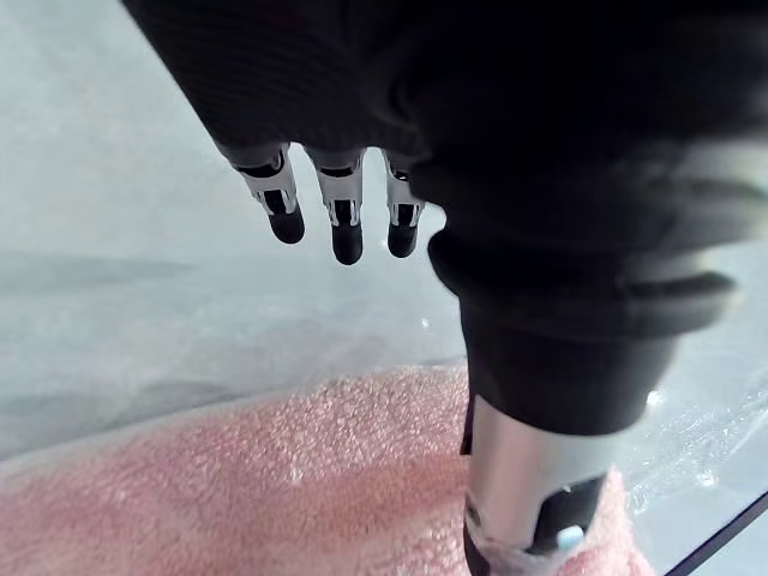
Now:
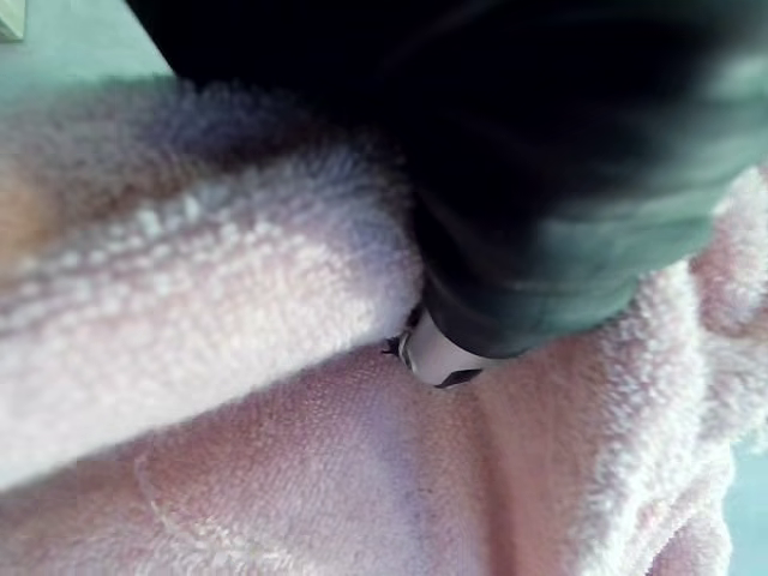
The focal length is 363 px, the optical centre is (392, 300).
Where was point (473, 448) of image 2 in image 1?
out of view
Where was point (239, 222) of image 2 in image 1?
out of view
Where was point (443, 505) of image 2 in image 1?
out of view
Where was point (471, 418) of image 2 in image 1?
out of view
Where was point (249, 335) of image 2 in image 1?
out of view
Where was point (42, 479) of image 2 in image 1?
out of view
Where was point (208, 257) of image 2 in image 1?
out of view
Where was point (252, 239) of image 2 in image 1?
out of view
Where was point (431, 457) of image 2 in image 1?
out of view
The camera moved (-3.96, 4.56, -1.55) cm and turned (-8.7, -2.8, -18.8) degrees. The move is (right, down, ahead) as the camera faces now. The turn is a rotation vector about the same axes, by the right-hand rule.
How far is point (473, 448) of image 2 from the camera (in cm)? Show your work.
In image 1: out of view, so can't triangulate
Depth ≈ 9.6 cm
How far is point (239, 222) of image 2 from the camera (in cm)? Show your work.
In image 1: out of view, so can't triangulate
Depth ≈ 6.2 cm
